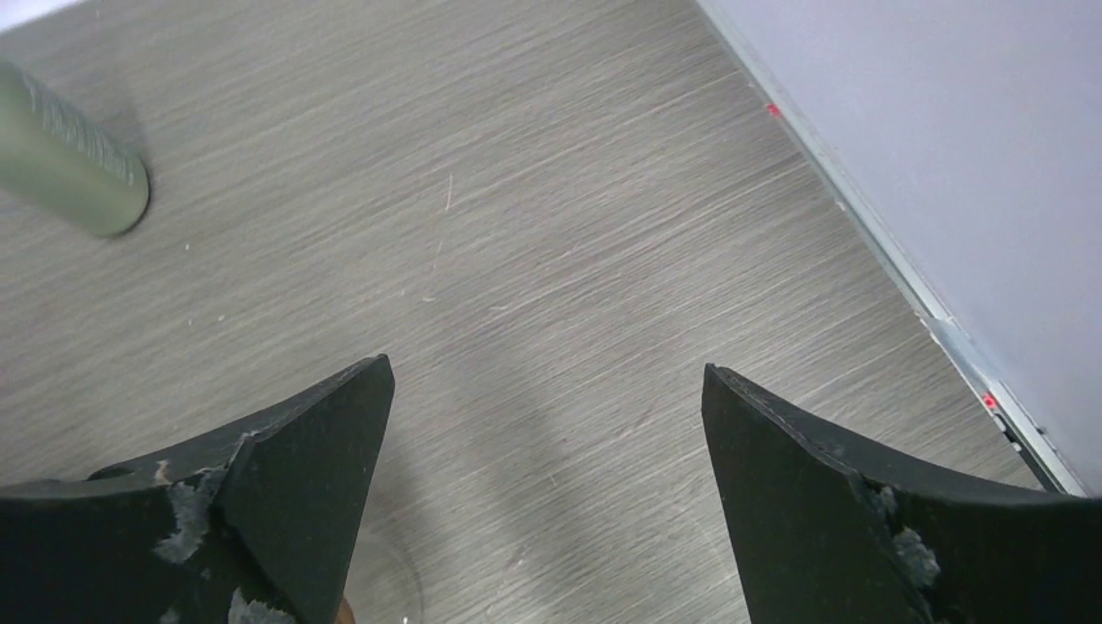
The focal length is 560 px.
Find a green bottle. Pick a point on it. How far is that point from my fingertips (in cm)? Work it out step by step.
Where the fingertips would meet: pixel (542, 377), depth: about 14.9 cm
Green bottle: pixel (70, 169), depth: about 34.7 cm
Ahead = object depth - fingertip depth = 34.7 - 14.9 = 19.8 cm
Right of the fingertips: about -29.8 cm
Down from the fingertips: about -10.7 cm
Total distance = sqrt(ahead^2 + right^2 + down^2) = sqrt(19.8^2 + (-29.8)^2 + (-10.7)^2) = 37.3 cm
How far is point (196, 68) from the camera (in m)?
0.45
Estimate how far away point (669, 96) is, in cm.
41.9
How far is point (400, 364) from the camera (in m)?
0.37
